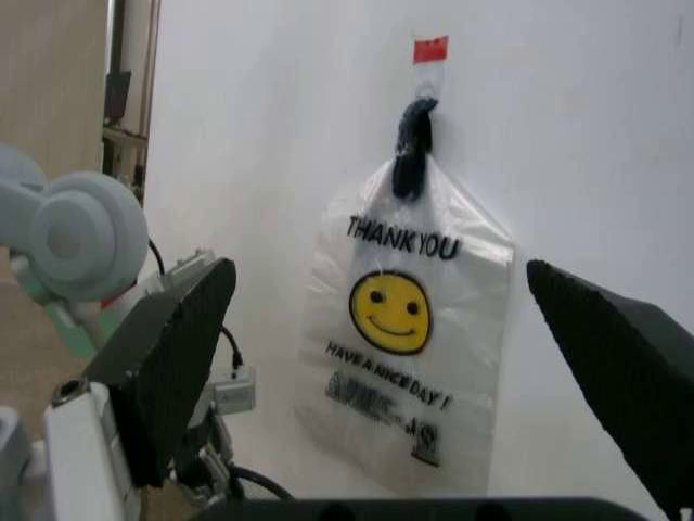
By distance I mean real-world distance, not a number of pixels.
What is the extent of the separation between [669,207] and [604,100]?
0.349 feet

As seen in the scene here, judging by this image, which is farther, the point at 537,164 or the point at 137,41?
the point at 137,41

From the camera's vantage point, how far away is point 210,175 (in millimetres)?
780

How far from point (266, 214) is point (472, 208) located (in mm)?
387

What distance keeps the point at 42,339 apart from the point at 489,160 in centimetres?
148.7

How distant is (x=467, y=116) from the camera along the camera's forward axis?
1.535 feet

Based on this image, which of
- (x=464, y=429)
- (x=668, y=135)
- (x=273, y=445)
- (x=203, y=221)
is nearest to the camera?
(x=668, y=135)

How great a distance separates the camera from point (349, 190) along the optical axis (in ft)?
1.863

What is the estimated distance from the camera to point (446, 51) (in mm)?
486

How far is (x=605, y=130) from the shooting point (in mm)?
382

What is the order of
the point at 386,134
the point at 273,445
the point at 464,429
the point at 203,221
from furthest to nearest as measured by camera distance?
the point at 203,221
the point at 273,445
the point at 386,134
the point at 464,429

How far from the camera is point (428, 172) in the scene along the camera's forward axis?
484mm

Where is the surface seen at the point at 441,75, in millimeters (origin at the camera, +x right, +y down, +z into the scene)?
(136, -194, 489)

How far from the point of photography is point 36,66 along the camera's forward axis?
1.594 m

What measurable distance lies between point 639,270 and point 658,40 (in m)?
0.178

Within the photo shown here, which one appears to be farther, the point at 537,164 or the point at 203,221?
the point at 203,221

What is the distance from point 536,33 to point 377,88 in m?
0.219

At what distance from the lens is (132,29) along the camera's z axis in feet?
11.494

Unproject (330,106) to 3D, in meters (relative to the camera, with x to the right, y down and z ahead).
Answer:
(-0.024, -0.196, 0.599)

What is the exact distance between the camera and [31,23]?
1564 millimetres

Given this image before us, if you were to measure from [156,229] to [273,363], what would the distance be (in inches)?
19.03

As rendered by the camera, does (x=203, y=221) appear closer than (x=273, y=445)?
No

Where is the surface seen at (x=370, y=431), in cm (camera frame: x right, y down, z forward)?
(3.9, 18.9, 52.0)
